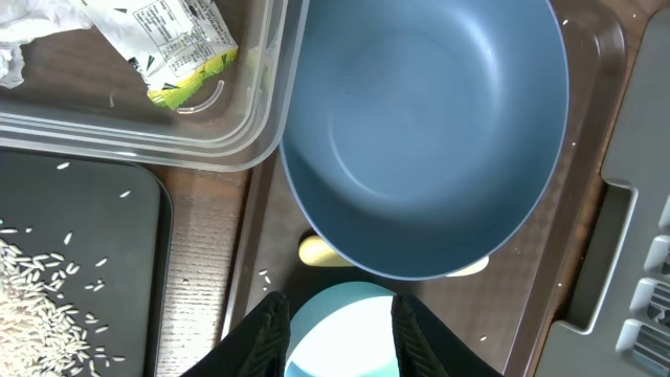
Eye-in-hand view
Question: How far into the scene is the point at x=534, y=84, counting from the camera in centimeters? No need to be exact. Answer in a sentence.
Answer: Its depth is about 24 centimetres.

Question: How far into the scene is the point at x=215, y=26, counting from the camera in centimeters? No need to be exact. Answer in a sentence.
Answer: Its depth is about 18 centimetres.

Question: How far into the scene is the point at x=417, y=175, counting from the camera in centimeters? No need to be exact. Answer in a sentence.
Answer: Its depth is about 26 centimetres.

